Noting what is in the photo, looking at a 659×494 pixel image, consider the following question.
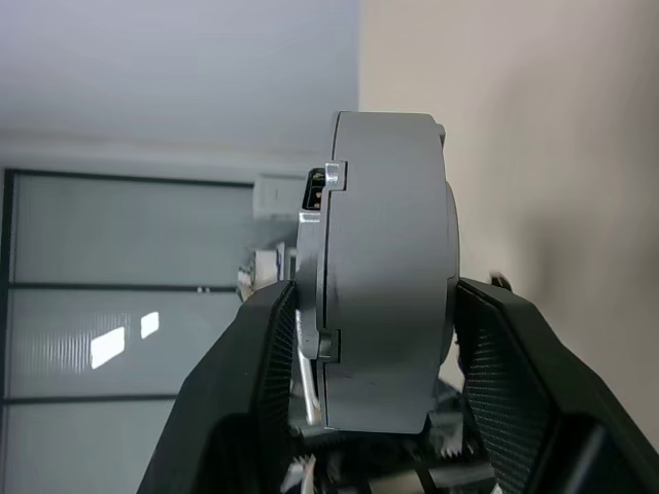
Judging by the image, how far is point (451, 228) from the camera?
91 mm

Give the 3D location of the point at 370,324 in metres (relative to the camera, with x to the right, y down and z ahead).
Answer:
(0.010, 0.016, 0.088)

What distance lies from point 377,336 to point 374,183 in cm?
3.5

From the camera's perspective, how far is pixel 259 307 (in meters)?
0.081

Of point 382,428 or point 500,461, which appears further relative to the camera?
point 382,428

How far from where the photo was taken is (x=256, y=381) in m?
0.063

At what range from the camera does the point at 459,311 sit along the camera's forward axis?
0.091m

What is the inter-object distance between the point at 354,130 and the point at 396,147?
0.041 ft

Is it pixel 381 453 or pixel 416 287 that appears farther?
pixel 381 453

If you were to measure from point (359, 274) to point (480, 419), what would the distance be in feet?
0.124

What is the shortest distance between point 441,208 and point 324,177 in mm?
31

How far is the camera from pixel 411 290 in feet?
0.284

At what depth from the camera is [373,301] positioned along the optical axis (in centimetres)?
8.7

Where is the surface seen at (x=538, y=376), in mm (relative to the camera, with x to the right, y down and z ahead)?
(33, 20, 63)

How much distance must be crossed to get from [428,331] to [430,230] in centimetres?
2.2

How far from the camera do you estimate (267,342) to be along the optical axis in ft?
0.230

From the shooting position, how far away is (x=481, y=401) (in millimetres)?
81

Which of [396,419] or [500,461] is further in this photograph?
[396,419]

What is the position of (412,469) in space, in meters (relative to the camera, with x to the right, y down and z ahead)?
(0.027, 0.067, 0.123)

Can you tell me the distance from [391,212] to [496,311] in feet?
0.101

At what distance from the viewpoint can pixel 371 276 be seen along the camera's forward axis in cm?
8.7
